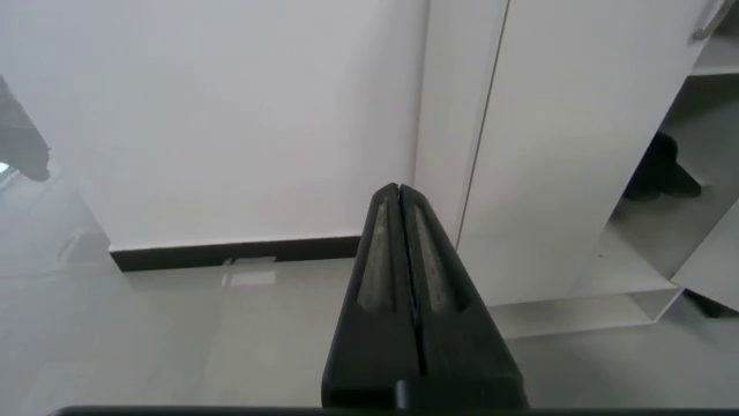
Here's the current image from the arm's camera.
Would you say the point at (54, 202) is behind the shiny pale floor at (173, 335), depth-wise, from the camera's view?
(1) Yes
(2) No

(1) Yes

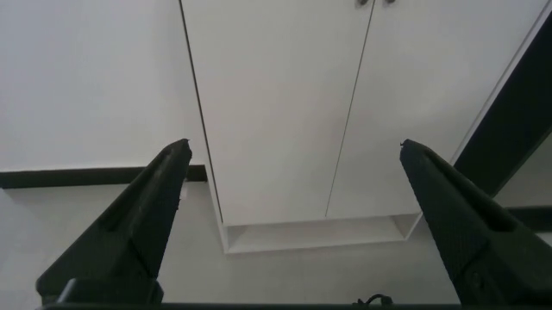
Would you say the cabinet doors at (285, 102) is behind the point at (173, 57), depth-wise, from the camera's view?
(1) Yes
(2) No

(2) No

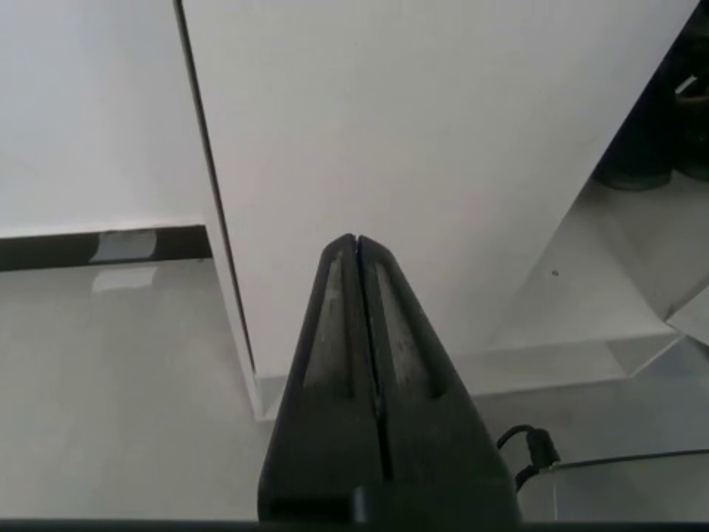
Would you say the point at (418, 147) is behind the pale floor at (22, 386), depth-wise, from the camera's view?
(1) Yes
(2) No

(2) No

